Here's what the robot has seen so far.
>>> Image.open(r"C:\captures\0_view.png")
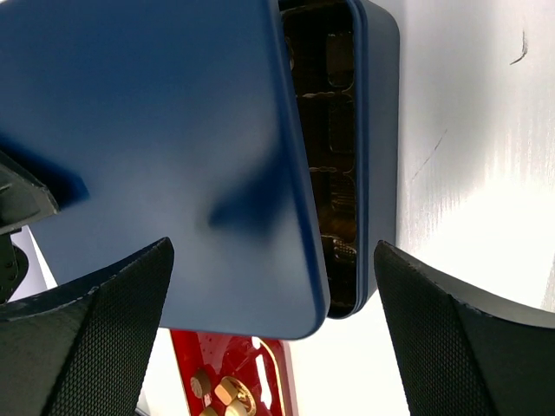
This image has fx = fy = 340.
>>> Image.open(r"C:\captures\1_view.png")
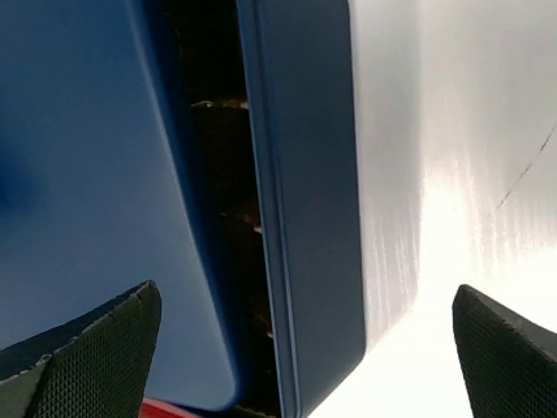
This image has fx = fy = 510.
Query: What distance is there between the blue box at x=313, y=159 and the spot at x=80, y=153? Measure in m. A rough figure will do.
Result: 0.09 metres
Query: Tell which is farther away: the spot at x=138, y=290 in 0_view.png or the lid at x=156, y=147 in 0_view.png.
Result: The lid at x=156, y=147 in 0_view.png
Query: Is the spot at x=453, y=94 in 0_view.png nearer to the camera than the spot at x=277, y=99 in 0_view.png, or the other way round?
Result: The spot at x=277, y=99 in 0_view.png
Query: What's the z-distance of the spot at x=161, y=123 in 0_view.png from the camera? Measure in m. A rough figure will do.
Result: 0.14 metres
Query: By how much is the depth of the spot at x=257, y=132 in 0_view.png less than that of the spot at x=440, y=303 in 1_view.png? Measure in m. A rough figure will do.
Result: 0.07 metres
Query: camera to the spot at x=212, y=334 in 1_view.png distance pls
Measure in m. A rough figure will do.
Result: 0.19 metres
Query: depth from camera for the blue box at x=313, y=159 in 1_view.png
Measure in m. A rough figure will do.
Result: 0.18 metres
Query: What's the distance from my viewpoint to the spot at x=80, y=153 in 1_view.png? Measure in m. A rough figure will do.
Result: 0.19 metres
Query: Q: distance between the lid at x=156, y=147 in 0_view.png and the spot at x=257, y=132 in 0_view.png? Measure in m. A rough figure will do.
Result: 0.05 metres
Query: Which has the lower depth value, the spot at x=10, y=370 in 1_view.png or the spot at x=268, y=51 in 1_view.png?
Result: The spot at x=10, y=370 in 1_view.png
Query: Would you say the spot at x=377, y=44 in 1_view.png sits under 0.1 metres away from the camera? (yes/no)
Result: No
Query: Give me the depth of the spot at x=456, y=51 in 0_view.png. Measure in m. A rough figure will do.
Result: 0.18 metres
